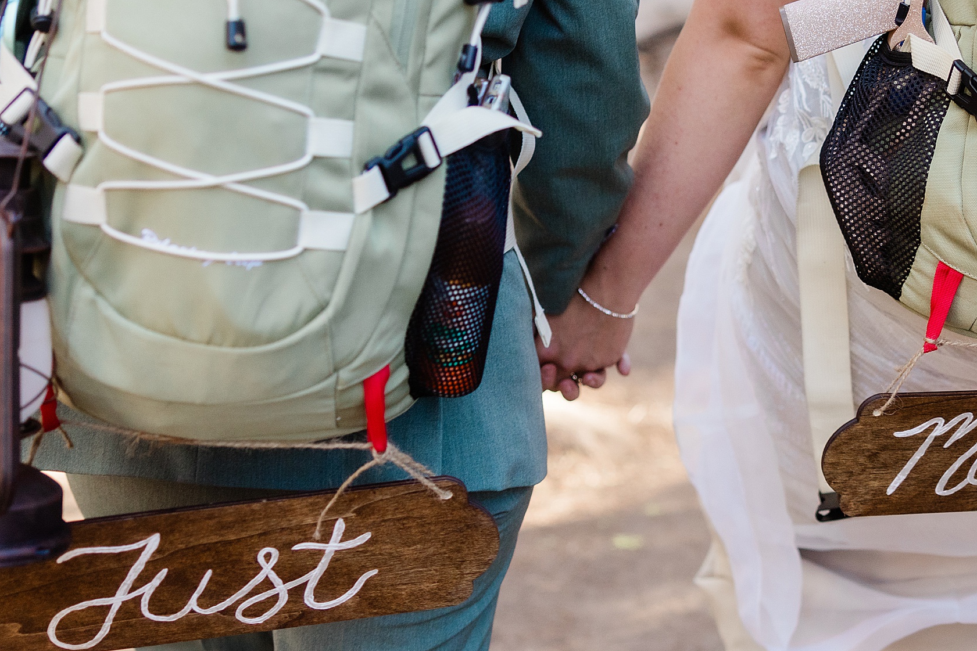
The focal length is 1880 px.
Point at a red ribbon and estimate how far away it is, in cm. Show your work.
Position in the image: (376, 407)
Opposite edges: (376, 451), (378, 370)
Size in the image = sqrt((378 - 376)^2 + (451 - 370)^2) = 81 px
Actual size ≈ 5.6 cm
Distance = focal length * actual size / size in the image = 1880 * 5.6 / 81 = 130.0 cm
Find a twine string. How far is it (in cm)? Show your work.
Position in the image: (265, 444)
Opposite edges: (39, 432), (448, 491)
Size in the image = sqrt((448 - 39)^2 + (491 - 432)^2) = 413 px
Actual size ≈ 29.6 cm
Distance = focal length * actual size / size in the image = 1880 * 29.6 / 413 = 134.7 cm
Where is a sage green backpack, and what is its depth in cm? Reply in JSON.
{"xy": [254, 140], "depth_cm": 119.6}
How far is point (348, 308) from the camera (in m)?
1.237
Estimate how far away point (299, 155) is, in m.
1.209
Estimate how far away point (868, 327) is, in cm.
162.6
